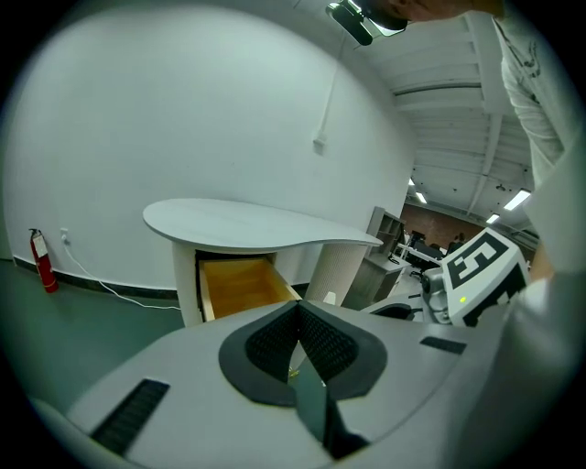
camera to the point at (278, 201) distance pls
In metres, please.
0.928 m
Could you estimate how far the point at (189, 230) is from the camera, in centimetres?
24.5 cm
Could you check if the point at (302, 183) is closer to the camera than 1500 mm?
yes
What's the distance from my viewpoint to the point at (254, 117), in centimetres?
65.9 cm
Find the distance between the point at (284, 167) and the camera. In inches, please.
33.9 in
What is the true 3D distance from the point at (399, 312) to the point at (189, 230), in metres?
0.369 m
